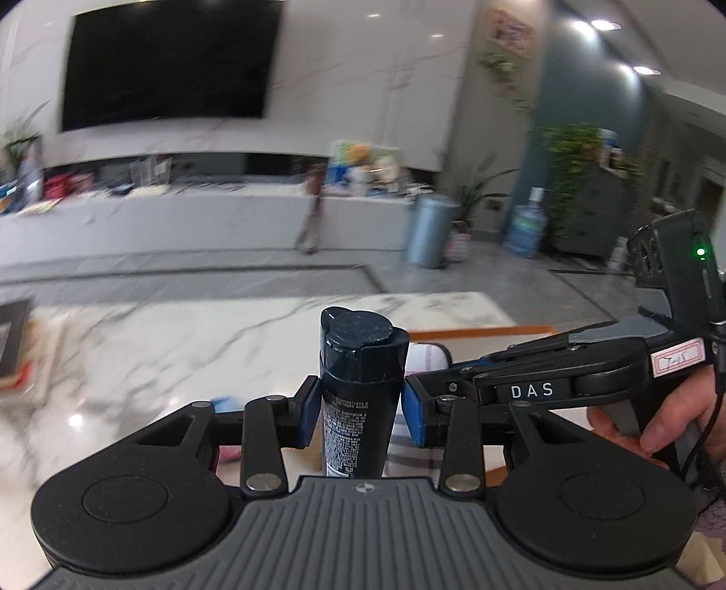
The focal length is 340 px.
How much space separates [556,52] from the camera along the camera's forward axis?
1826 mm

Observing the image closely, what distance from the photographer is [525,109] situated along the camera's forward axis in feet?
6.75

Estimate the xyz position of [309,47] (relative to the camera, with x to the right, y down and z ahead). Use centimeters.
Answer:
(-29.6, -138.5, 144.2)

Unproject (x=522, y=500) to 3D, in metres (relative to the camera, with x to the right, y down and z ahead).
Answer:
(0.030, 0.037, 0.051)

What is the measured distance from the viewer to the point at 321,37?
142.2 centimetres

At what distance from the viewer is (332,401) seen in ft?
0.41

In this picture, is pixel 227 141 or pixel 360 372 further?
pixel 227 141

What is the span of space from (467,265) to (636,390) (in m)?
2.08

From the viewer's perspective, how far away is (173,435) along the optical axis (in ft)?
0.24

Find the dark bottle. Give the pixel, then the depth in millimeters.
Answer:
(361, 390), 122 millimeters

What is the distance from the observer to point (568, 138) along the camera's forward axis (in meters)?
2.16

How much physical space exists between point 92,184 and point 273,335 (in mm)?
1779

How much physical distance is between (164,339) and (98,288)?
113.7cm

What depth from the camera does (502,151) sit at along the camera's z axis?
2.21 meters

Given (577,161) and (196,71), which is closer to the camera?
(196,71)

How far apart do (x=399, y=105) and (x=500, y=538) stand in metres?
2.16

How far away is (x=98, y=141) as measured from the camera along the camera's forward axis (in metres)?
1.28

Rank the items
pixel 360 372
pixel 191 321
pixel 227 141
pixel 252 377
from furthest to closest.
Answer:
pixel 227 141, pixel 191 321, pixel 252 377, pixel 360 372
